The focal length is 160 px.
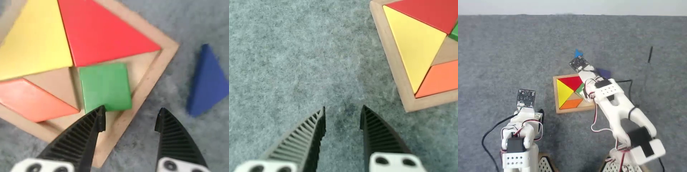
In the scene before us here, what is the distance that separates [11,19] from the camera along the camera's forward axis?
0.118 m

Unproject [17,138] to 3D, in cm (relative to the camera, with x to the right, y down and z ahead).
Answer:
(-8.2, 4.7, 14.1)

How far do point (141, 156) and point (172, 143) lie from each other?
73 millimetres

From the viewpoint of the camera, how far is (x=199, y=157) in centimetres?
7.9

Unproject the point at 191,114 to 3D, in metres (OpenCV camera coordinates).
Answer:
(0.068, 0.026, 0.141)

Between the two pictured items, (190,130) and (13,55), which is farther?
(190,130)

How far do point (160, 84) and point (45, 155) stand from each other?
105mm

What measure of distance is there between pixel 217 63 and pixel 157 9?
68 mm

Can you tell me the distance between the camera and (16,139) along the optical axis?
0.141 metres

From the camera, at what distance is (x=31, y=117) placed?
0.129 meters

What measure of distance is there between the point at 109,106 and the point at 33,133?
6.4 centimetres

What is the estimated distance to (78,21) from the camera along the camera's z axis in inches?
4.88

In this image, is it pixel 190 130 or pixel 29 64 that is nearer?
pixel 29 64

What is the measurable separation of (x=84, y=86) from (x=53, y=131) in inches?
1.80

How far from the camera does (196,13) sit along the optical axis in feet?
0.461

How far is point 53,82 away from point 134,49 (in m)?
0.069

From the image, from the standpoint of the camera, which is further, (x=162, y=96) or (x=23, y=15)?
(x=162, y=96)

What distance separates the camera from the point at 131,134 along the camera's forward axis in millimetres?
149

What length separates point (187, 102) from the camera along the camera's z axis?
0.485 feet

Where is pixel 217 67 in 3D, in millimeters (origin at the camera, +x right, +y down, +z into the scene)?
(89, -14, 139)

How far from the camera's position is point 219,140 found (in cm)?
15.8
